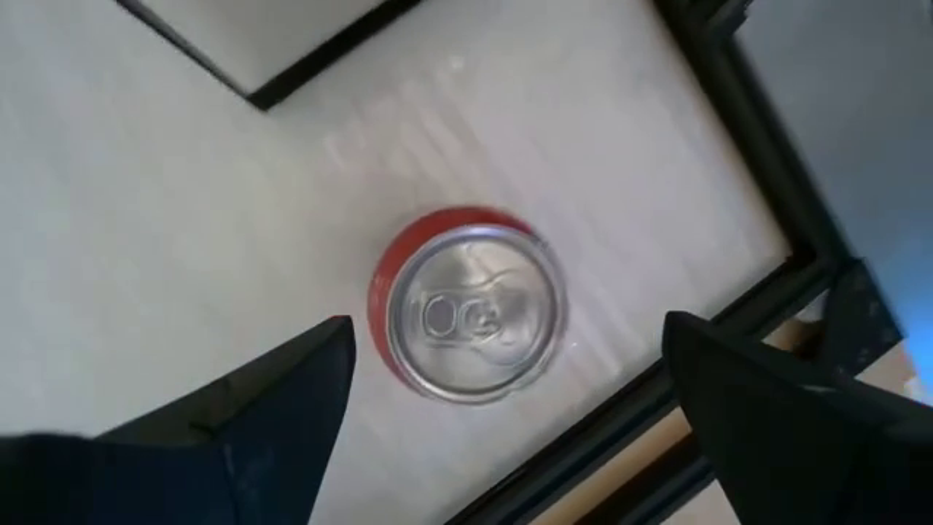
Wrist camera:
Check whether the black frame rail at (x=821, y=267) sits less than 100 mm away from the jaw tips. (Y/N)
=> N
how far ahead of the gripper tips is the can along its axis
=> 32 mm along the approach axis.
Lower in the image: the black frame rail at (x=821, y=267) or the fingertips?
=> The fingertips are lower in the image.
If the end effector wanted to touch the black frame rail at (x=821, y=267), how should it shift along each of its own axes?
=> Shift 209 mm right, 50 mm down and 174 mm forward.
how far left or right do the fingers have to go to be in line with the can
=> About 10 mm left.
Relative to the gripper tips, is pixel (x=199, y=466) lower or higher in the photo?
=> Pixel (x=199, y=466) is lower in the photo.
